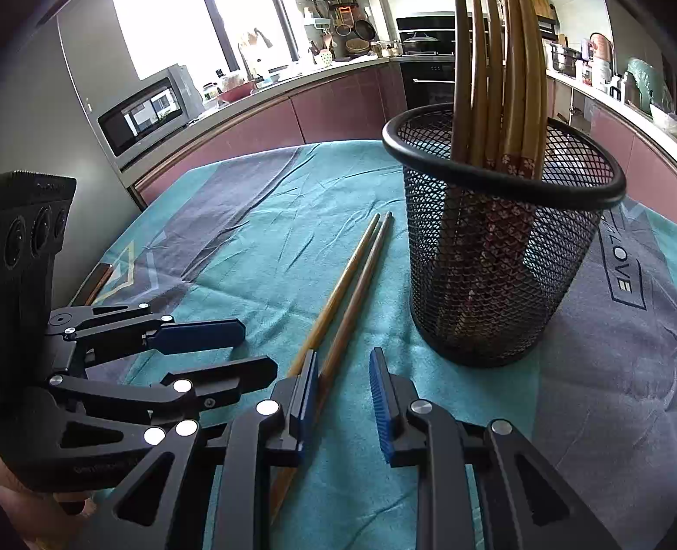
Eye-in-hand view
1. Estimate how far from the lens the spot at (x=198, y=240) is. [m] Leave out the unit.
0.244
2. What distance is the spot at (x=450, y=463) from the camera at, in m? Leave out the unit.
0.050
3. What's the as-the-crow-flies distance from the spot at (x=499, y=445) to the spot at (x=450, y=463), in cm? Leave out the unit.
1.7
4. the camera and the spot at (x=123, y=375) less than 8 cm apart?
No
